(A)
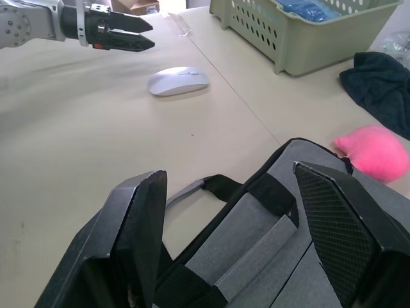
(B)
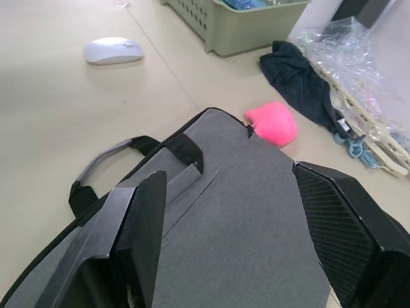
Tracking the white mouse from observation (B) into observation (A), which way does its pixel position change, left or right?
right
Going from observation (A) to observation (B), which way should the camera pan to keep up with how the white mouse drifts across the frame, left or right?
left
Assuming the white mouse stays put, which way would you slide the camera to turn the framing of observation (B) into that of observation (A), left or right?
left
